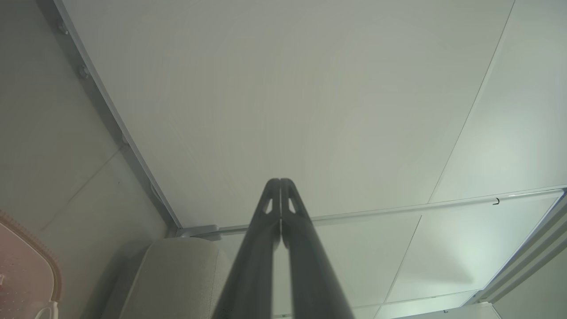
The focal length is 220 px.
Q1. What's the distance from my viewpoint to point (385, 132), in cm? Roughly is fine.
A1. 71 cm

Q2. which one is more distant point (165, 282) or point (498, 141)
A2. Point (498, 141)

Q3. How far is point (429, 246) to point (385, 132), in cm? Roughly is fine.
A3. 80 cm

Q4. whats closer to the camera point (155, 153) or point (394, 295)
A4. Point (155, 153)

